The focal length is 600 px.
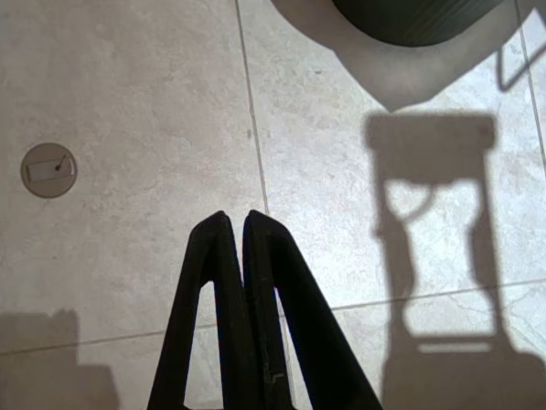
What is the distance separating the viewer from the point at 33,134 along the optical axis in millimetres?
609

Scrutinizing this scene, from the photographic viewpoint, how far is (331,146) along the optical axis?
0.663 m

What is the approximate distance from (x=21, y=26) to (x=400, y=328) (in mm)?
511

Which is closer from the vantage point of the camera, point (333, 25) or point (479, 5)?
point (479, 5)

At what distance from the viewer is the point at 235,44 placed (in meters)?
0.664

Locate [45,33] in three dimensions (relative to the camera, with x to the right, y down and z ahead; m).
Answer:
(-0.246, -0.183, 0.629)

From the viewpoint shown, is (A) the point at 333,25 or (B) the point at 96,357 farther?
(A) the point at 333,25

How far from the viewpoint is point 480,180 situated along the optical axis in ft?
2.246

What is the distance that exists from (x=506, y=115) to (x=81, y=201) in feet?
1.523

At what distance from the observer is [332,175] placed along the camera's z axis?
0.658 meters

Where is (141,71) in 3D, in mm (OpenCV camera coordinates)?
(-144, -141, 641)

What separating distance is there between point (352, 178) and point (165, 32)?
0.253m

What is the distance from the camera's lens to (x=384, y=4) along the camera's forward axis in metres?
0.620

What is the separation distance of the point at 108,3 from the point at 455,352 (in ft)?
1.712

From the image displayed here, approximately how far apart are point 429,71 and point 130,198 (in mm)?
350

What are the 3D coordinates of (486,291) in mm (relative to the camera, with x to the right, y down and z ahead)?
(218, 93, 666)

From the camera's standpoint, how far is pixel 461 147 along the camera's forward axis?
687 millimetres

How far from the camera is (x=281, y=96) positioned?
0.663m

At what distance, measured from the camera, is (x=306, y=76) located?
0.671 meters

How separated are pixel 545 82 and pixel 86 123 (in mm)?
498
